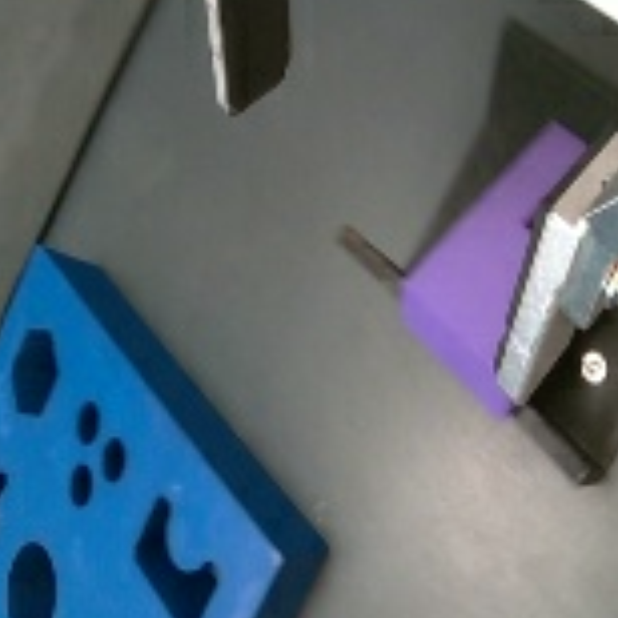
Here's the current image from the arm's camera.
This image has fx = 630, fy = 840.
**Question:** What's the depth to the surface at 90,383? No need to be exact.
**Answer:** 36cm

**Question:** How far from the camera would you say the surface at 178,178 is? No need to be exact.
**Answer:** 42cm

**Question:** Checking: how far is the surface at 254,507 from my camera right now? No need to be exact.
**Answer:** 31cm

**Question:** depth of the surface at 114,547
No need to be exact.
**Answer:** 34cm

